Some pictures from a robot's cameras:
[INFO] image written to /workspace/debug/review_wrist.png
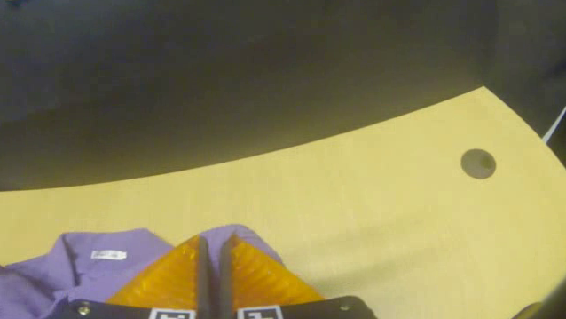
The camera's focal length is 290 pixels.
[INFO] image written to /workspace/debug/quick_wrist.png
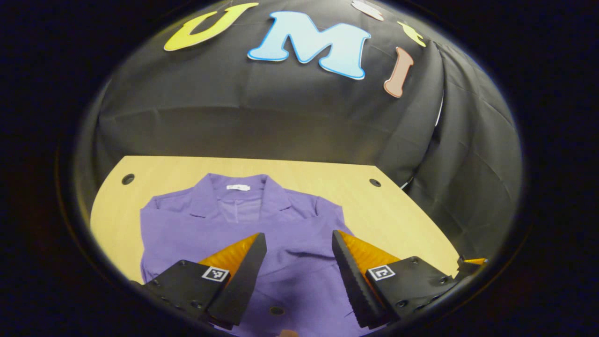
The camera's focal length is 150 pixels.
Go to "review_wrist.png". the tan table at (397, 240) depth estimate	28 centimeters
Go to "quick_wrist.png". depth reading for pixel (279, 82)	35 centimeters
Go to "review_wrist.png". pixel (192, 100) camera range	32 centimeters
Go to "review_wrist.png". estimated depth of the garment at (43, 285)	25 centimeters
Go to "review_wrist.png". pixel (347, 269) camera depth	27 centimeters
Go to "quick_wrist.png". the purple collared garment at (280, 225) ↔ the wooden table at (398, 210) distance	38 centimeters
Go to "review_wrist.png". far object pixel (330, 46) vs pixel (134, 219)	Pixel (134, 219)
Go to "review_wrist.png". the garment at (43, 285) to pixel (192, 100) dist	36 centimeters
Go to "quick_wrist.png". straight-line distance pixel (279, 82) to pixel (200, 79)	24 centimeters
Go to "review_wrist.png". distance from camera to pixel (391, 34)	30 centimeters
